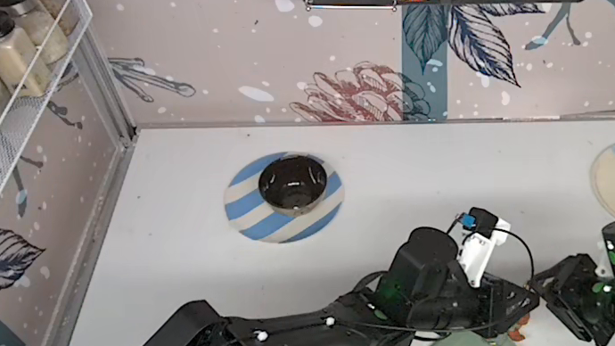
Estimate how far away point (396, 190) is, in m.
1.13
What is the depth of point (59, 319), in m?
1.04
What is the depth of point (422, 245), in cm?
70.1
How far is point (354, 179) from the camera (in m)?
1.12
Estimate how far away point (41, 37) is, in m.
0.83
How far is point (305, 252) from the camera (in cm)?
105.9
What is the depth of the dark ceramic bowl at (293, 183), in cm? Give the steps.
Actual size ~ 11.6 cm
Opposite edges: (258, 183), (328, 183)
Size in pixels = 328 - 258 = 70 px
Focal length ~ 650 px
Distance from the camera = focal length * actual size / size in pixels = 650 * 11.6 / 70 = 107.7 cm
